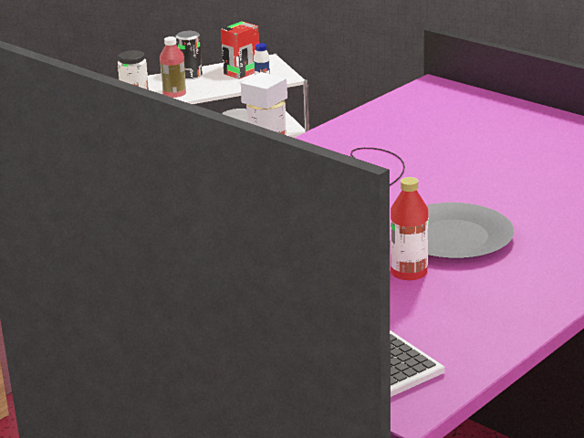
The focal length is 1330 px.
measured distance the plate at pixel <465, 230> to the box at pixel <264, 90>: 0.46 m
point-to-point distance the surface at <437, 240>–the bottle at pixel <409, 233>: 0.17 m
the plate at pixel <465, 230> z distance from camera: 2.46 m
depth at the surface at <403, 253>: 2.29 m
